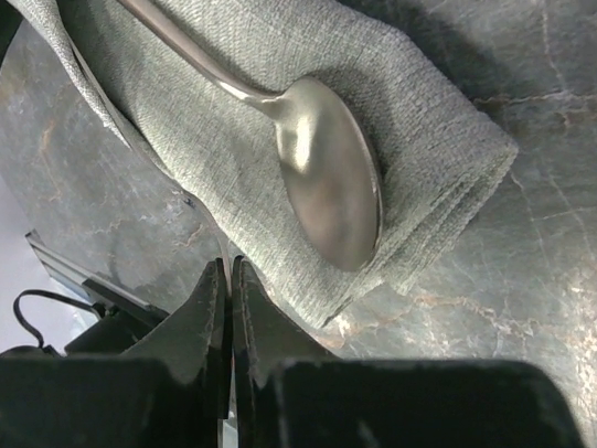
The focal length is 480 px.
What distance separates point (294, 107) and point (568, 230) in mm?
70

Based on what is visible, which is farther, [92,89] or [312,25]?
[92,89]

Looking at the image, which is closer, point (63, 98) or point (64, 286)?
point (63, 98)

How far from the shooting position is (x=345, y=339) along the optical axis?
210 mm

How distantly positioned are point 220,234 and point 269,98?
11.8 cm

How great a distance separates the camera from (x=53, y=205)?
1.422 ft

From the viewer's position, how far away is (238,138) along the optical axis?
15.2 cm

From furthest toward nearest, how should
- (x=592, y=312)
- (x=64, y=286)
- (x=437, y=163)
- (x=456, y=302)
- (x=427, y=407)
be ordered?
(x=64, y=286)
(x=456, y=302)
(x=592, y=312)
(x=437, y=163)
(x=427, y=407)

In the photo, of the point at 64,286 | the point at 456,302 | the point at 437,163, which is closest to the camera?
the point at 437,163

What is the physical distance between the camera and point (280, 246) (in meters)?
0.161

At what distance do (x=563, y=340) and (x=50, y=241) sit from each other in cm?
54.4

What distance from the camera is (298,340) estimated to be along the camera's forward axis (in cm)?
8.6

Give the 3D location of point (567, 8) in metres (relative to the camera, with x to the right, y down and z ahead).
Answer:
(0.049, -0.040, 0.094)

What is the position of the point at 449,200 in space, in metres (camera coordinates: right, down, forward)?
(0.033, -0.005, 0.112)

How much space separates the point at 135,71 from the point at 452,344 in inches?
5.63

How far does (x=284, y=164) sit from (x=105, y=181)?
8.26 inches

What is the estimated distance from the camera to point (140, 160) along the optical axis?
0.247 meters

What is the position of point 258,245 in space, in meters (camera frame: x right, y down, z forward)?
(-0.014, 0.008, 0.168)

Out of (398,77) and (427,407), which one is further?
(398,77)

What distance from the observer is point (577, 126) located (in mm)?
104

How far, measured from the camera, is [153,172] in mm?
246

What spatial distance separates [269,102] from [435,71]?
4.3cm

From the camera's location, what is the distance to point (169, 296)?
1.131 feet
